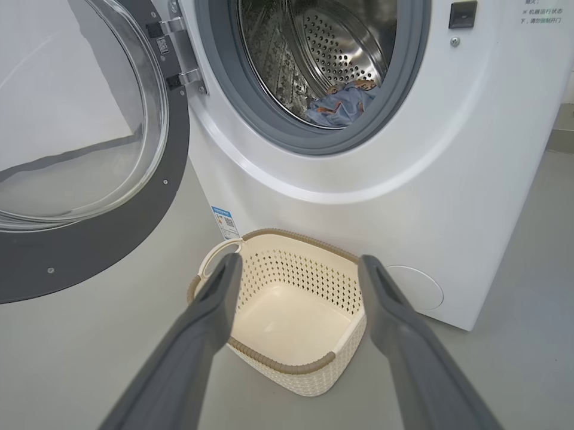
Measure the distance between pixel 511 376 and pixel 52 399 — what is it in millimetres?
742

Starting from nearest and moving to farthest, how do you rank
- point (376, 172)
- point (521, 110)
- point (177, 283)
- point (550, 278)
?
point (521, 110)
point (376, 172)
point (550, 278)
point (177, 283)

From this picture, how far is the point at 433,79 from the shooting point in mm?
294

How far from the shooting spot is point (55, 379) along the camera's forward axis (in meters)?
0.529

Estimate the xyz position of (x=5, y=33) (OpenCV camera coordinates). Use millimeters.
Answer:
(-301, -194, 297)

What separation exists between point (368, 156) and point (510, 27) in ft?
0.646

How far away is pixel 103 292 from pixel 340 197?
2.028 feet

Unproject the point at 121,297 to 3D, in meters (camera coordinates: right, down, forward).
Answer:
(-0.382, 0.192, 0.677)

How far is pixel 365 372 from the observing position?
446 mm

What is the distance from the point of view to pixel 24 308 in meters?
0.693

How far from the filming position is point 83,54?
360mm

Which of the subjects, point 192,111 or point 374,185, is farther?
point 192,111

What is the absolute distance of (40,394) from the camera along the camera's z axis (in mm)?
507

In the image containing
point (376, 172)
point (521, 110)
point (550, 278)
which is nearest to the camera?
point (521, 110)

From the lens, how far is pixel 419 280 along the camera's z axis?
445 mm

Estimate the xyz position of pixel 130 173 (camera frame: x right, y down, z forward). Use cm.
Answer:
(-23.3, -6.2, 43.5)

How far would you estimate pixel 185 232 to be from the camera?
0.844m

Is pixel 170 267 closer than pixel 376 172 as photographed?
No

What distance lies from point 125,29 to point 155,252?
0.552 m

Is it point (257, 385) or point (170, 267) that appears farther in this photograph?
point (170, 267)

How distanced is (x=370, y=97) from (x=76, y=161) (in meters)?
0.453

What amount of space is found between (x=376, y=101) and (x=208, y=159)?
357 mm

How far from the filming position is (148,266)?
75.3 cm
